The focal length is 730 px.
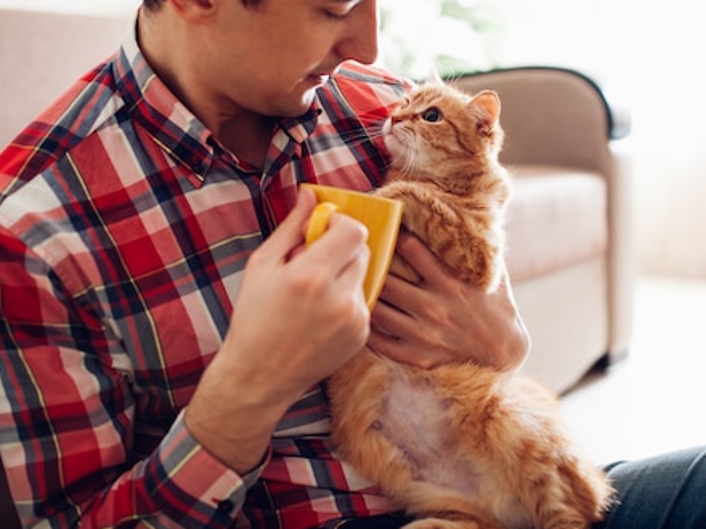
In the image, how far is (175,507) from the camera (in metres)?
0.67

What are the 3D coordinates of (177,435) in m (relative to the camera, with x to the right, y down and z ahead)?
(-0.16, 0.15, 0.66)

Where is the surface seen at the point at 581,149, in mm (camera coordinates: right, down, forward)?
(713, -358, 2242)

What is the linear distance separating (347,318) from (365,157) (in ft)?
1.46

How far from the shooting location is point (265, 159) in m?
0.87

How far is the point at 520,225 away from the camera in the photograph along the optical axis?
1.79 metres

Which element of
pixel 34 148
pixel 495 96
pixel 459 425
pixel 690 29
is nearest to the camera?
pixel 34 148

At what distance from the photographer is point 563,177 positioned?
203cm

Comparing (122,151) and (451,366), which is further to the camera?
(451,366)

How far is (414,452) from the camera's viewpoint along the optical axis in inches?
36.2

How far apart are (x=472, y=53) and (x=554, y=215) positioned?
1776mm

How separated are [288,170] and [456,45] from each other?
2.76m

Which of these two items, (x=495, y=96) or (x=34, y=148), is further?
(x=495, y=96)

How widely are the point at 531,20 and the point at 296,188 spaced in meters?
2.96

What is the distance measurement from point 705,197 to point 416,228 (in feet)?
8.38

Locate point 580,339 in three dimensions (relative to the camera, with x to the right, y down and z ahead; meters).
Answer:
(0.66, 0.22, 2.11)

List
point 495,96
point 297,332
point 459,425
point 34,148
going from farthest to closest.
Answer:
point 495,96, point 459,425, point 34,148, point 297,332

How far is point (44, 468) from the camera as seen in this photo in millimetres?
692

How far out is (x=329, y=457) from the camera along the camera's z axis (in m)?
0.83

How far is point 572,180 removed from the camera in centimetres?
203

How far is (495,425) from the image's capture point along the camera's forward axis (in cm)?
90

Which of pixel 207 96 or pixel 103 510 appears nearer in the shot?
pixel 103 510

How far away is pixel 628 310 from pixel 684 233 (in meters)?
1.09
